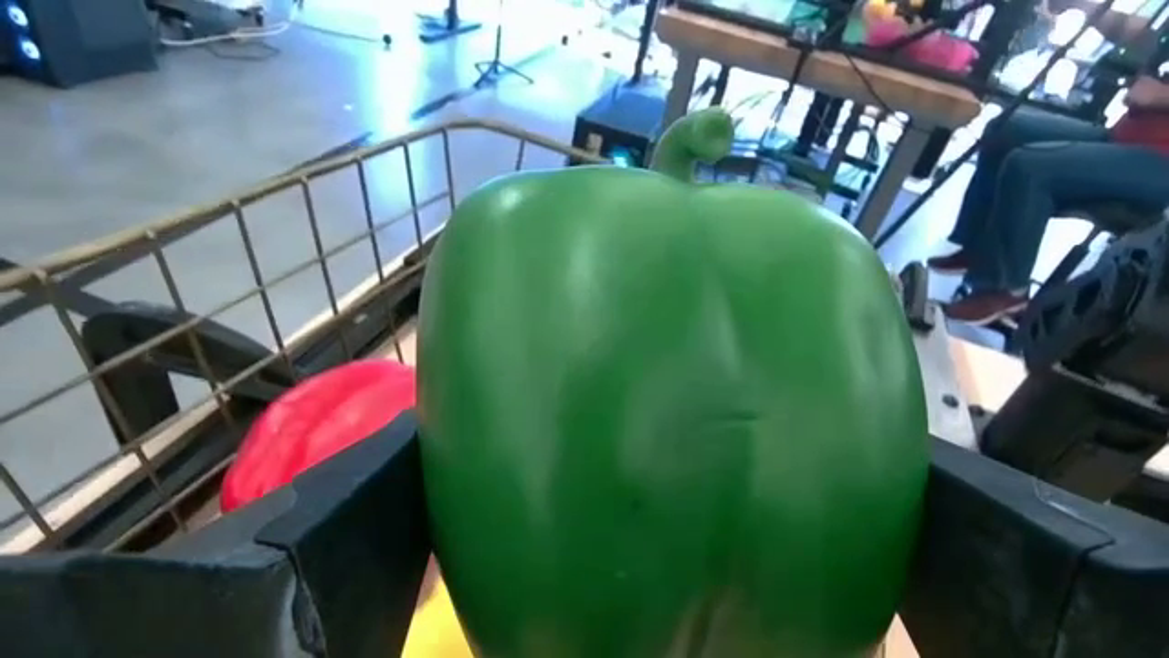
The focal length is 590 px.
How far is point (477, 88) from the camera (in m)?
3.296
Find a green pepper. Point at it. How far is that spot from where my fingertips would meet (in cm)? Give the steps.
Where the fingertips would meet: at (644, 439), depth ~ 11.0 cm
Green pepper: at (671, 401), depth ~ 7.0 cm
Forward = object depth - fingertip depth = 7.0 - 11.0 = -4.0 cm
Right of the fingertips ~ 0.0 cm
Down from the fingertips ~ -1.1 cm
Distance = sqrt(forward**2 + right**2 + down**2) = sqrt((-4.0)**2 + 0.0**2 + (-1.1)**2) = 4.1 cm
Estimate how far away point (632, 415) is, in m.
0.070
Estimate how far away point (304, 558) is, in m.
0.062
